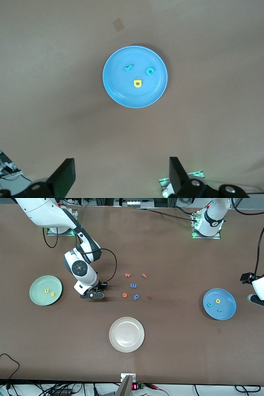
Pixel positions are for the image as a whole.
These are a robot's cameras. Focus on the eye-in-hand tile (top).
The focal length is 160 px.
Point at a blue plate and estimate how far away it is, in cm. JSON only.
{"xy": [120, 92], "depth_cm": 52.6}
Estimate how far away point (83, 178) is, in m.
0.732
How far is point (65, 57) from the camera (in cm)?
49.5
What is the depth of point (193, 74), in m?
0.496
